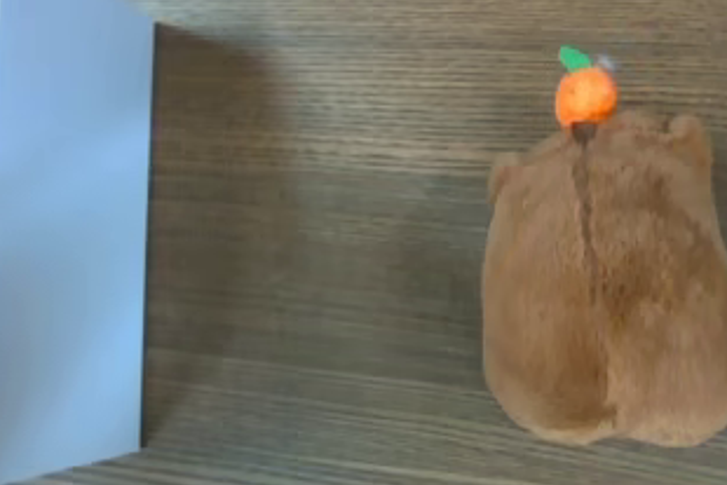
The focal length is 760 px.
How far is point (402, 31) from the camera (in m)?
0.317
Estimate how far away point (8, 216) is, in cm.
25.1
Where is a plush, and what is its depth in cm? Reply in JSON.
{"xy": [617, 303], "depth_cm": 20.7}
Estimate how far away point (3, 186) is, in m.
0.249
